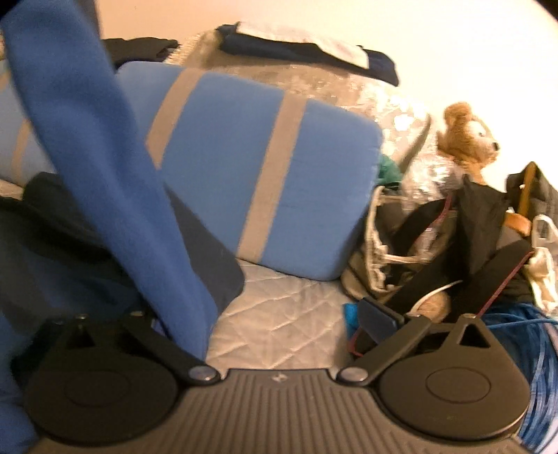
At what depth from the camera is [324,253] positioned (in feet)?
1.46

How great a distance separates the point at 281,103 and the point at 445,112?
520 mm

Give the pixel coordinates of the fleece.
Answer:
[52, 251]

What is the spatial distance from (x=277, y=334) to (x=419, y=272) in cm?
23.5

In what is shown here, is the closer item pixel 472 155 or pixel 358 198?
pixel 358 198

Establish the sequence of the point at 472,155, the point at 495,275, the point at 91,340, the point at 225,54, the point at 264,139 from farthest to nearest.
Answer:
the point at 472,155 → the point at 225,54 → the point at 264,139 → the point at 495,275 → the point at 91,340

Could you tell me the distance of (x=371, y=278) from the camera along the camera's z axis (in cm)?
40.0

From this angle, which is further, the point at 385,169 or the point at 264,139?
the point at 385,169

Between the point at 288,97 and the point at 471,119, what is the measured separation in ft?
1.80

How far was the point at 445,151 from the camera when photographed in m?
0.62

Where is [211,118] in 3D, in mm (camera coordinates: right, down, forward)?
(-110, -194, 392)

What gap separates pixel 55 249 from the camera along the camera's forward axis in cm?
27.8

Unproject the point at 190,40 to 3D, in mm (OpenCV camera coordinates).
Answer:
(-200, -448, 449)

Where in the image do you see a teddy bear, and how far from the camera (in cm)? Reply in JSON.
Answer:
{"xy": [467, 136], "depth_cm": 53.7}

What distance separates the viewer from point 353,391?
0.163ft

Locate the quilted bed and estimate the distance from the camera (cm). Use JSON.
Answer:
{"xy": [279, 314], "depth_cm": 35.5}

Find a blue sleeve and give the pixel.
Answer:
[94, 150]

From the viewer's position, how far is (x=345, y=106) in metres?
0.50

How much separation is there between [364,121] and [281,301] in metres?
0.35

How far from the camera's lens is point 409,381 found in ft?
0.16

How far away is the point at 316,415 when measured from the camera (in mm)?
43
